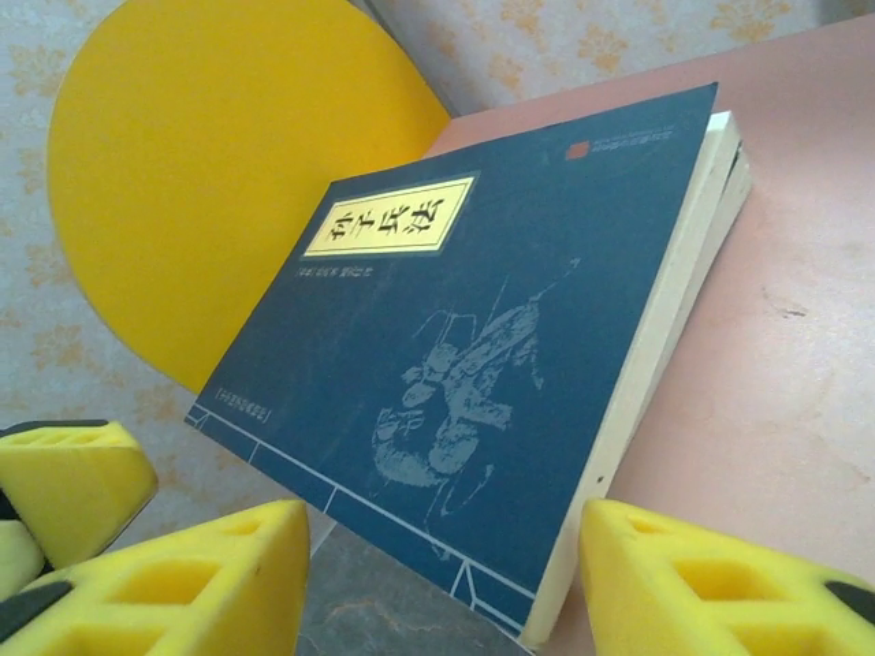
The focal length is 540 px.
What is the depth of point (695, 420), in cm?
11.3
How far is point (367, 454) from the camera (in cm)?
14.4
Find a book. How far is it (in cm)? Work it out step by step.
Pixel: (442, 372)
Endpoints: (361, 536), (629, 105)
Apparent size = √((629 − 361)² + (536 − 105)²) = 508 px
Actual size ≈ 13.2 cm
Depth = focal length × actual size ÷ apparent size = 540 × 13.2 ÷ 508 = 14.0 cm
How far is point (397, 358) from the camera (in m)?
0.158
